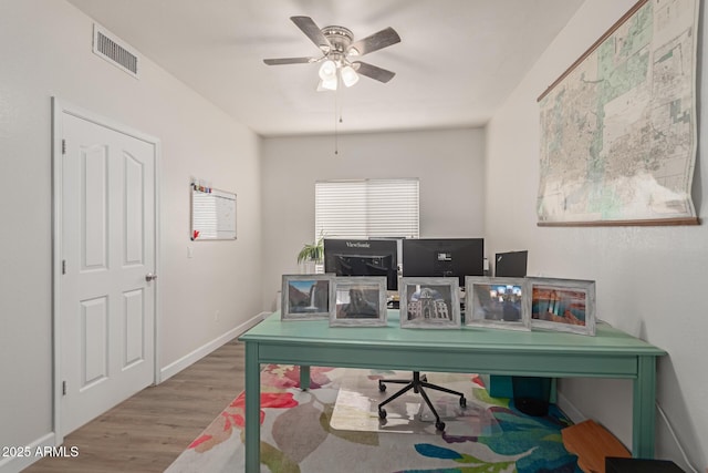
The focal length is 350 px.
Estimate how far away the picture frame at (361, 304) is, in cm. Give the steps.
Opposite edges: (329, 301), (386, 301)
Physical size ≈ 30.1 cm
Size in pixels = 386 − 329 = 57 px
Depth = focal length × physical size / size in pixels = 350 × 30.1 / 57 = 184.8 cm
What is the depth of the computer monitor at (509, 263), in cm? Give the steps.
Opposite edges: (494, 263), (527, 263)
Physical size ≈ 21.7 cm
Size in pixels = 527 − 494 = 33 px
Depth = focal length × physical size / size in pixels = 350 × 21.7 / 33 = 230.2 cm
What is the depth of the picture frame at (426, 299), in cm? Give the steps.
Opposite edges: (399, 301), (460, 301)
Physical size ≈ 31.3 cm
Size in pixels = 460 − 399 = 61 px
Depth = focal length × physical size / size in pixels = 350 × 31.3 / 61 = 179.6 cm
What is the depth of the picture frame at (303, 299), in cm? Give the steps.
Opposite edges: (280, 296), (329, 296)
Physical size ≈ 27.2 cm
Size in pixels = 329 − 280 = 49 px
Depth = focal length × physical size / size in pixels = 350 × 27.2 / 49 = 194.3 cm
